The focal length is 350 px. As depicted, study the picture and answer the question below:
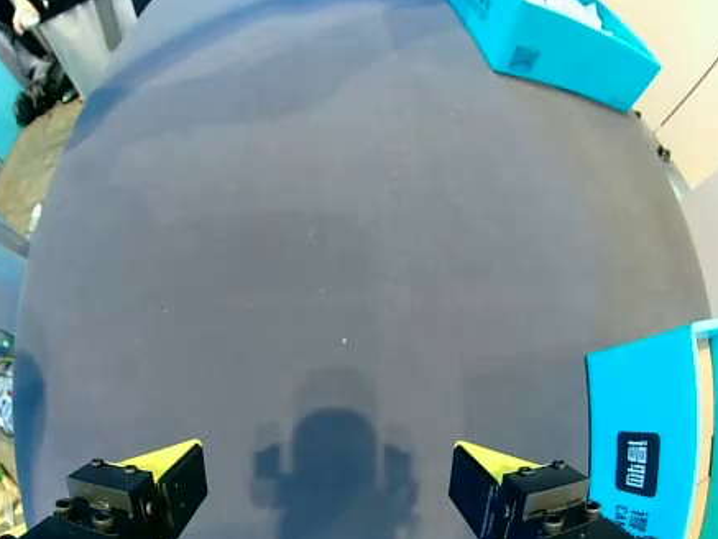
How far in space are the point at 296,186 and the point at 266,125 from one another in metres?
0.10

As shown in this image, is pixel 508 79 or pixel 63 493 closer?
pixel 63 493

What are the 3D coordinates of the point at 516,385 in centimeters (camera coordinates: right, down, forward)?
(14.5, 9.9, 27.7)

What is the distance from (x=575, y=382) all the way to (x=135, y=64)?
29.94 inches

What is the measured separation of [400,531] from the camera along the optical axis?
22.6 centimetres

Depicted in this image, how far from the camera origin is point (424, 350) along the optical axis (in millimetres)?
284

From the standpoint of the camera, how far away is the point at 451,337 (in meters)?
0.29

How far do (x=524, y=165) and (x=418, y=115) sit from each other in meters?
0.14

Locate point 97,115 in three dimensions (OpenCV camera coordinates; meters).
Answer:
(-0.383, -0.256, 0.378)

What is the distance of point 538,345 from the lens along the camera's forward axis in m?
0.29

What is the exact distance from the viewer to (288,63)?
0.41 meters

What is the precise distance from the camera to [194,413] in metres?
0.25

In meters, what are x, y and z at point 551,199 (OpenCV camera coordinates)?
(0.223, -0.088, 0.353)

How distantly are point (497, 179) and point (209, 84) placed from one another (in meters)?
0.38

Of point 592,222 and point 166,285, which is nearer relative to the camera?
point 166,285

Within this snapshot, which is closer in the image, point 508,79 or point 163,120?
point 163,120

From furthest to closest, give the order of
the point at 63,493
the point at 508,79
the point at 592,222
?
the point at 508,79 → the point at 592,222 → the point at 63,493

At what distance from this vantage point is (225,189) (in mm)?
330

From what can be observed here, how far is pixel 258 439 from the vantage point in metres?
0.25

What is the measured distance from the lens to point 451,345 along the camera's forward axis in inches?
11.28

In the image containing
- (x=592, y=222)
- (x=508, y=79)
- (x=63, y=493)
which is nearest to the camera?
(x=63, y=493)

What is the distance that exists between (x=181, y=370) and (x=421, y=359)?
20.9 cm

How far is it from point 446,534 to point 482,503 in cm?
21.8
